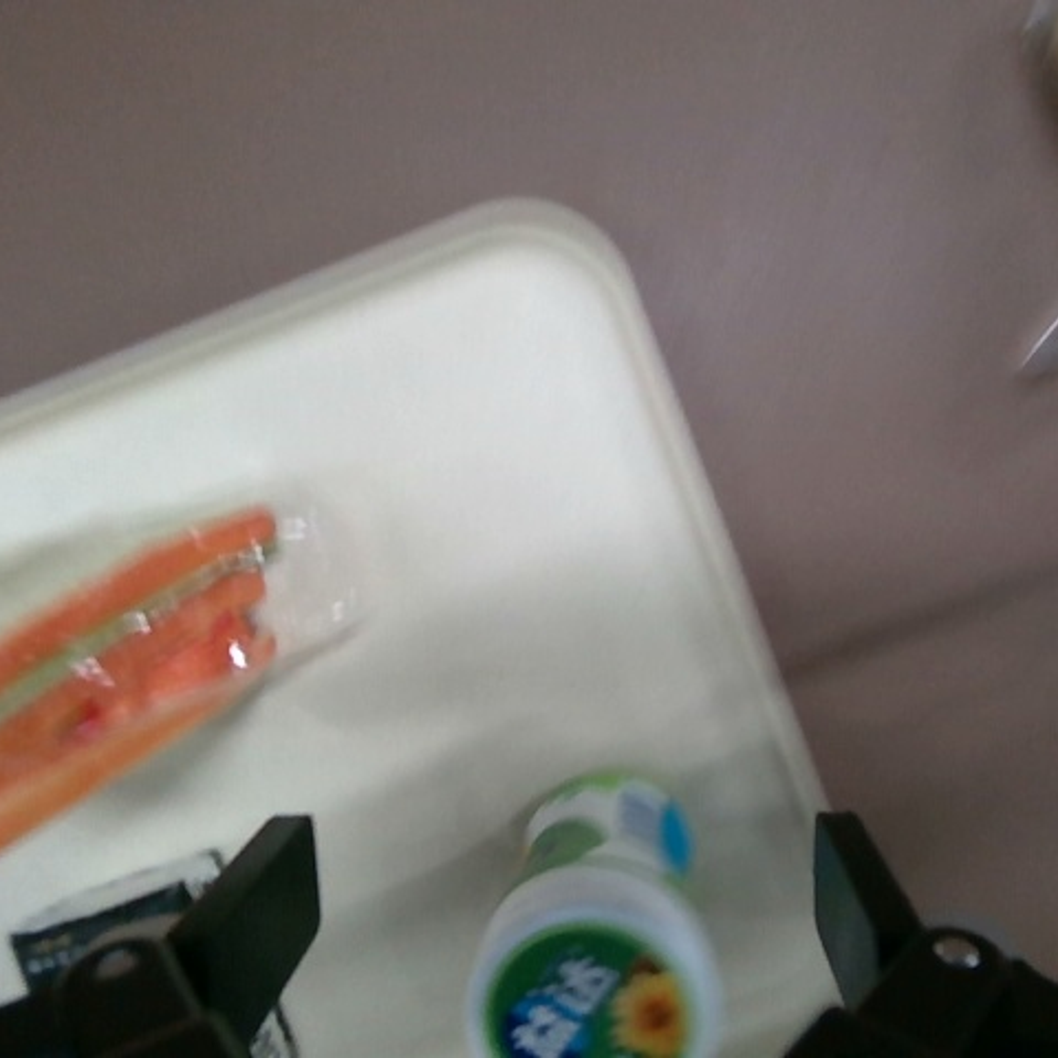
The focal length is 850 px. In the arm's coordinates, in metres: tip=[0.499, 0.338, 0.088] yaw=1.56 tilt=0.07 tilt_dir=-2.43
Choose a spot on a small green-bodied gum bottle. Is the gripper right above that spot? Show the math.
Small green-bodied gum bottle: at (598, 959)
Where the gripper would land: (613, 680)
Gap right in the picture ≈ 0.001 m
Gap up in the picture ≈ -0.038 m
Picture right, in the arm's axes = (cos(yaw), sin(yaw)) = (cos(1.56), sin(1.56)) = (0.011, 1.000)
Picture up, in the arm's axes = (-sin(yaw), cos(yaw)) = (-1.000, 0.011)
Move = gap right * picture right + gap up * picture up = 0.001 * (0.011, 1.000) + (-0.038) * (-1.000, 0.011) = (0.038, 0.001) m
Goal = tip + move = (0.499, 0.338) + (0.038, 0.001) = (0.537, 0.339) m
Length of the move = sqrt(0.038^2 + 0.001^2) = 0.038 m
Lined up (within 0.02 m)? 0.038 >= 0.02, so no
